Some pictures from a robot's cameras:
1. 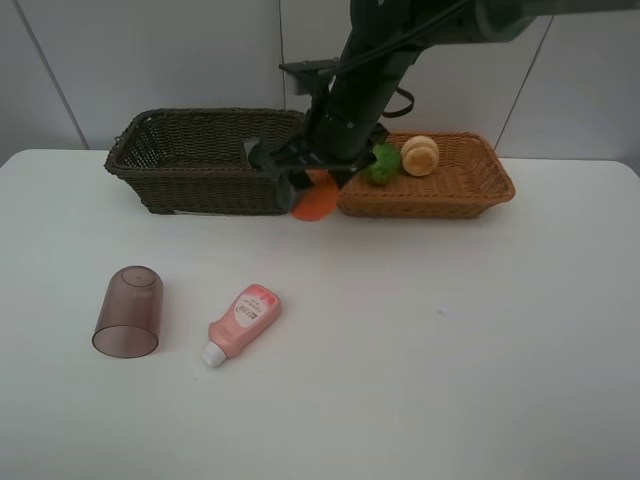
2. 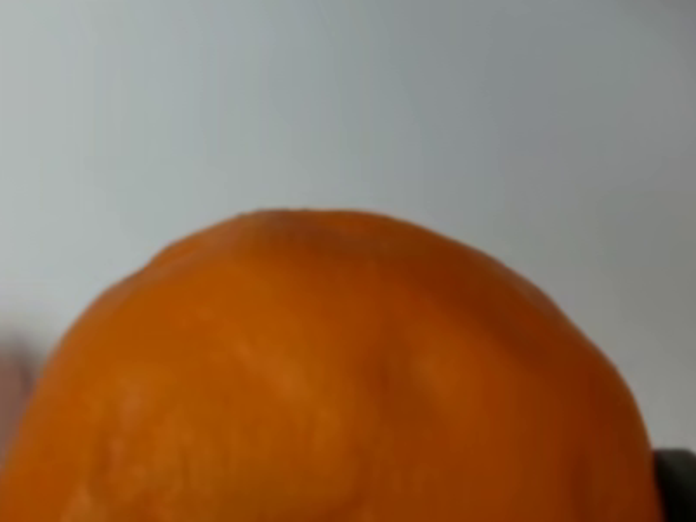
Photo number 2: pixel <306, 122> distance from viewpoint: 0.246 metres
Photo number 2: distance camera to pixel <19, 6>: 0.249 metres
